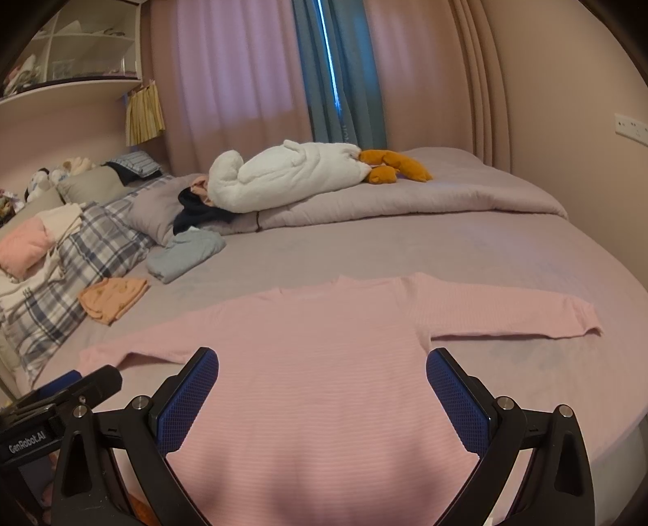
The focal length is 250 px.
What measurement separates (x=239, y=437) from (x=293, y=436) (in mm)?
65

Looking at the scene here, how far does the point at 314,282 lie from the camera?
1.606 feet

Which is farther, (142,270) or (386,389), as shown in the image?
(142,270)

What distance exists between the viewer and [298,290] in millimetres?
469

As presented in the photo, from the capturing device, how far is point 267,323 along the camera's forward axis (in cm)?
39.6

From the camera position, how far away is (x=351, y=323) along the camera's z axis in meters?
0.365

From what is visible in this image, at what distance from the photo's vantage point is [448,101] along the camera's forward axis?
45.11 inches

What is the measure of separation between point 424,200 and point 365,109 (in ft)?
2.899

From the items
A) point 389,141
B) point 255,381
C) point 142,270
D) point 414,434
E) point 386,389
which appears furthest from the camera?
point 389,141

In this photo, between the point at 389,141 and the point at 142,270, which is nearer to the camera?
the point at 142,270

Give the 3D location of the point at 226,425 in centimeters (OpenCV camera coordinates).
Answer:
(-11.7, 19.1, 23.6)

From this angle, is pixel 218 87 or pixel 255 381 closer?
pixel 255 381

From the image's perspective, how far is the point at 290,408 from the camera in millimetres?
253

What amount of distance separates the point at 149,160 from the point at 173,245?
95.5 centimetres

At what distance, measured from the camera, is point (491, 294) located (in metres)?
0.361

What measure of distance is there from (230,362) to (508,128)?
6.154ft

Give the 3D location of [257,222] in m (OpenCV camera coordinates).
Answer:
(-0.216, -0.135, 0.792)

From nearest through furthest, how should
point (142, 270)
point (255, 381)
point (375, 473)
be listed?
point (375, 473) → point (255, 381) → point (142, 270)

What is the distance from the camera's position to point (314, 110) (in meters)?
1.247

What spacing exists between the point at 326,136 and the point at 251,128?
1.535ft

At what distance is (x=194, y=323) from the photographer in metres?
0.424

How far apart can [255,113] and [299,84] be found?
0.322 metres

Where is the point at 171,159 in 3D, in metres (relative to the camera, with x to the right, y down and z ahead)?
(-1.046, -0.732, 1.404)
